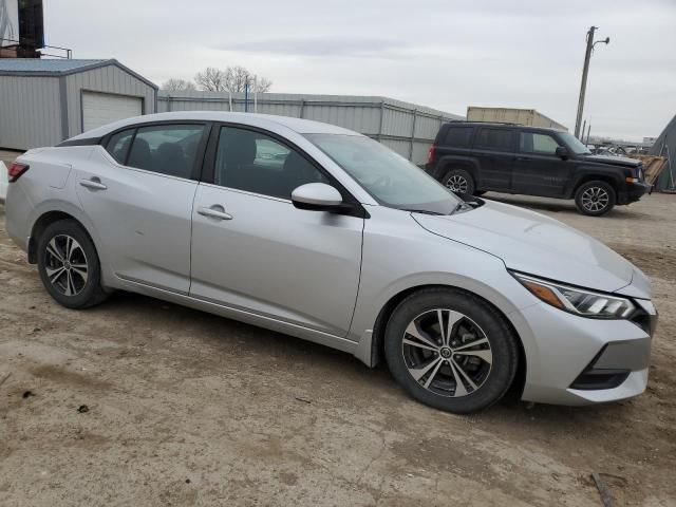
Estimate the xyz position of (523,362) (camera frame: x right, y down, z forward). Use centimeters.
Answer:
(98, 58, 293)

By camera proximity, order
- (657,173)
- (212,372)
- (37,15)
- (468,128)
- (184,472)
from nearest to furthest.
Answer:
(184,472) < (212,372) < (468,128) < (657,173) < (37,15)

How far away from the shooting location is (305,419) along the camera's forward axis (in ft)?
9.68

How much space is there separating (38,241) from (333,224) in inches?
102

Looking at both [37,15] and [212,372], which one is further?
[37,15]

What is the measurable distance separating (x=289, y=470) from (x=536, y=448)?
4.17 ft

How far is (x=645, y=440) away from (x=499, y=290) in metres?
1.18

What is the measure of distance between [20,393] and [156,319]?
4.30 ft

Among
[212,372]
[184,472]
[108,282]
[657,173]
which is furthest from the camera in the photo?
[657,173]

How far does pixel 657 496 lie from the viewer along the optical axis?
2504 mm

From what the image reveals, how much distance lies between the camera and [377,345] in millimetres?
3244

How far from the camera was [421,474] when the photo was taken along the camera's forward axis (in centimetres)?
255

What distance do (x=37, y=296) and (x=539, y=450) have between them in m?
3.97

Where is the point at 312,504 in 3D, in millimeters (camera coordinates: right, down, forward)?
(-107, 1036, 2301)

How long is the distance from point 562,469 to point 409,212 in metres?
1.53

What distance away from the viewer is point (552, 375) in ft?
9.18

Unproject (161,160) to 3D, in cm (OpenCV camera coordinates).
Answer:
(-123, -65, 388)

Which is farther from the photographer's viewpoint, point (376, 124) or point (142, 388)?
point (376, 124)

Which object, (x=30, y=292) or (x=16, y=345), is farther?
(x=30, y=292)

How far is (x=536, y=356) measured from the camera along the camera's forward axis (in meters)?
2.79

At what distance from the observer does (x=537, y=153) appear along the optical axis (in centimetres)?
1252

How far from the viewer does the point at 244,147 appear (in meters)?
3.66

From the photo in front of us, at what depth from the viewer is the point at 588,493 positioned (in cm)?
250
